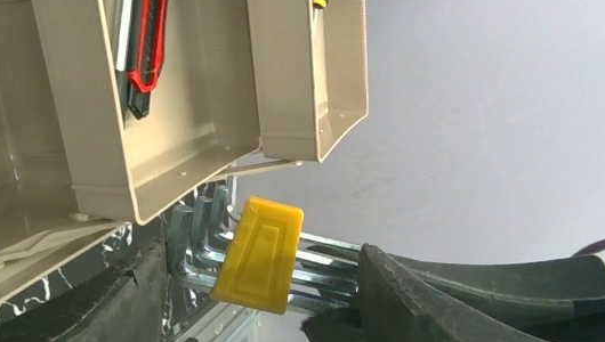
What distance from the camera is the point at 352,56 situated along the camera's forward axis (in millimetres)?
484

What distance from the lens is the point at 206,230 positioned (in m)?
0.17

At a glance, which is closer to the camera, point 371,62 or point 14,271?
point 14,271

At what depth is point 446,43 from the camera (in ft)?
2.08

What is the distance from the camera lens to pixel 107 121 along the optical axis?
252 millimetres

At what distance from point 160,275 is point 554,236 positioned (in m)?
0.63

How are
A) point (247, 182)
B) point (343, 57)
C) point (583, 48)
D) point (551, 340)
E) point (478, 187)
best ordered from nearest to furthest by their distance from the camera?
point (551, 340)
point (343, 57)
point (583, 48)
point (478, 187)
point (247, 182)

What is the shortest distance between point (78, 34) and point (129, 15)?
51 millimetres

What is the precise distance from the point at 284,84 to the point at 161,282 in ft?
0.79

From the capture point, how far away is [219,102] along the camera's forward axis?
394 millimetres

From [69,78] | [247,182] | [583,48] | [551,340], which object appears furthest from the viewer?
[247,182]

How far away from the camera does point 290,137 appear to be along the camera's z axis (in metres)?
0.36

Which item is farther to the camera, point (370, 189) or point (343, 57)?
point (370, 189)

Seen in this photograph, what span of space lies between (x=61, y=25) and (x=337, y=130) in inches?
9.78

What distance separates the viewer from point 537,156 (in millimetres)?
630

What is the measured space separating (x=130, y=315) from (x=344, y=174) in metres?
0.62

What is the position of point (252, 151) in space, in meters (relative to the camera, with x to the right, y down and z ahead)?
(-0.040, -0.016, 0.393)

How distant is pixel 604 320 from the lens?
0.19 meters

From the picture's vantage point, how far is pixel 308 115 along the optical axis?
0.35 m

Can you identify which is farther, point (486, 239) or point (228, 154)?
point (486, 239)

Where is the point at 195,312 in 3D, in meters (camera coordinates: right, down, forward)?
(-0.142, 0.189, 0.639)

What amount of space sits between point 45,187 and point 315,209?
1.402 feet

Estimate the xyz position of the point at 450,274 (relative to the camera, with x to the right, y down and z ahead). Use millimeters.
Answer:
(54, 38, 182)
